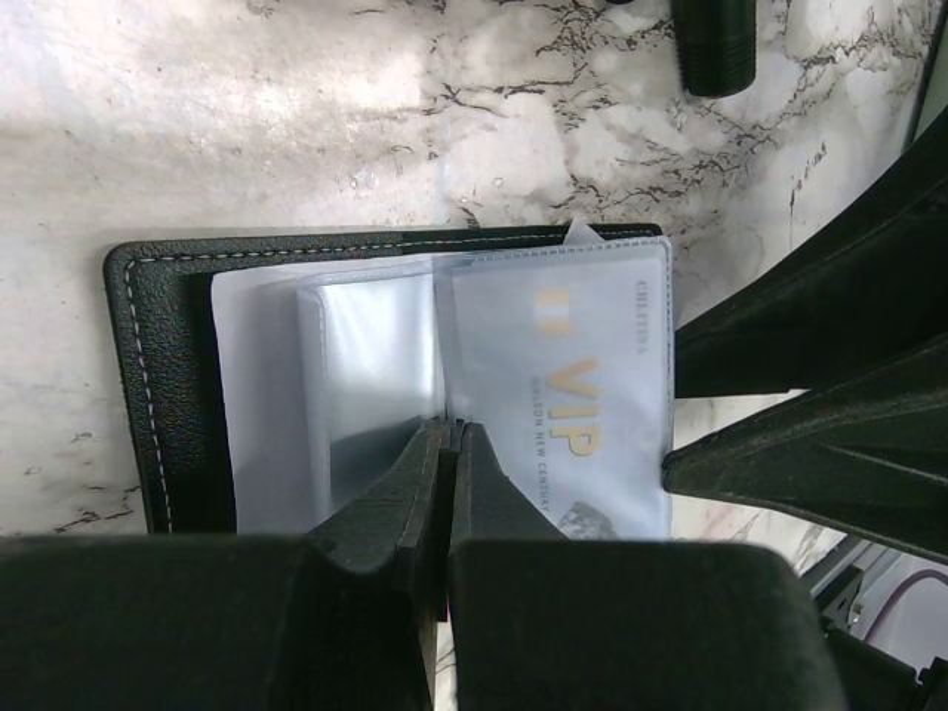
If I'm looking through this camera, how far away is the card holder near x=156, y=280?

10.2 centimetres

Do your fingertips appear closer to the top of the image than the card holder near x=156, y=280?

No

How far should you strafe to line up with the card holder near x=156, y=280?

Left 5.0 centimetres

